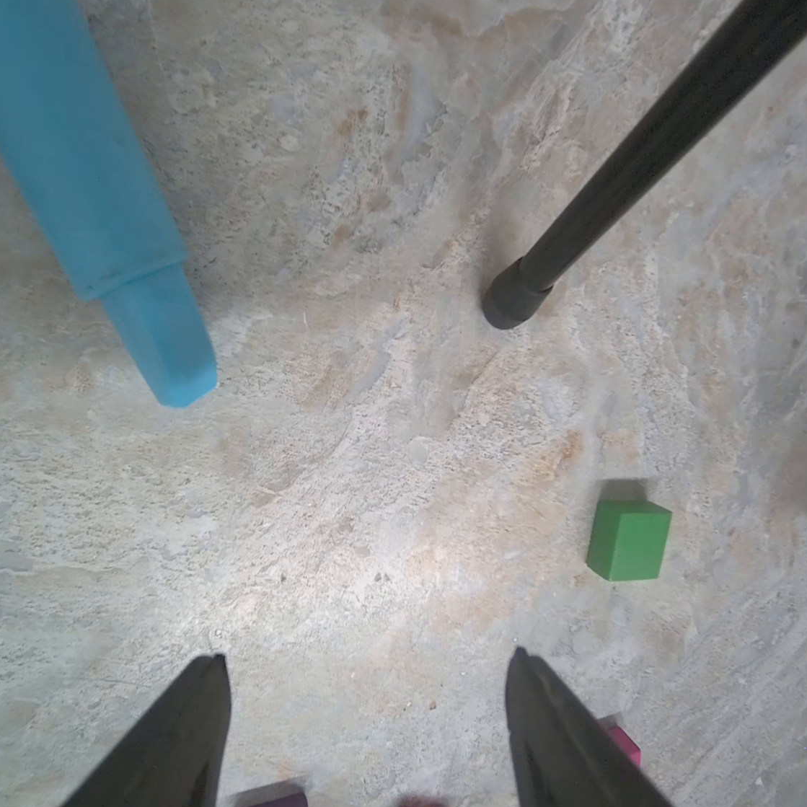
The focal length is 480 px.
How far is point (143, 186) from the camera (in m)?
0.124
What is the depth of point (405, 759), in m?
0.214
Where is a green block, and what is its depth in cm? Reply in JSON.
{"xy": [627, 529], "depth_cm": 20.8}
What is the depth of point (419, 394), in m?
0.183
